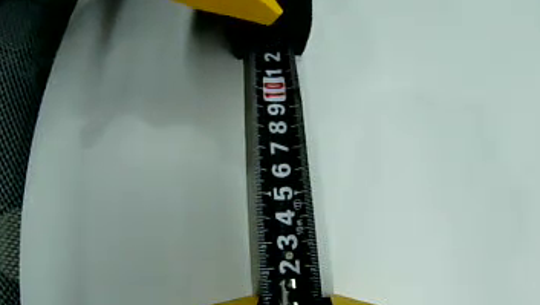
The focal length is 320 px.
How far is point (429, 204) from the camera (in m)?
0.143
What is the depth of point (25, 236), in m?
0.133
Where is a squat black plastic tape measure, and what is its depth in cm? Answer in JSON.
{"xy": [282, 212], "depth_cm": 11.8}
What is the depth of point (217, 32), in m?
0.181
